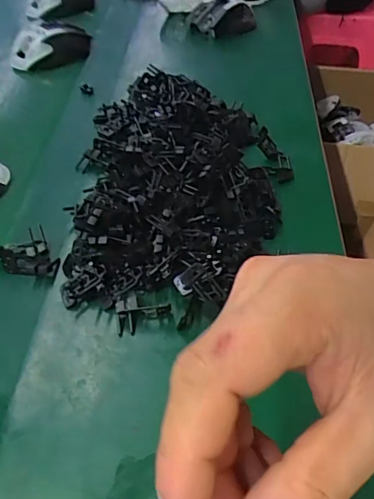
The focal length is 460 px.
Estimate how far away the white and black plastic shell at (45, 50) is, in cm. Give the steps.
Edges: (12, 47), (90, 47)
Actual size: about 10.3 cm
Size in the image = 90 - 12 = 78 px
Distance from the camera = focal length * actual size / size in the image = 460 * 10.3 / 78 = 60.7 cm
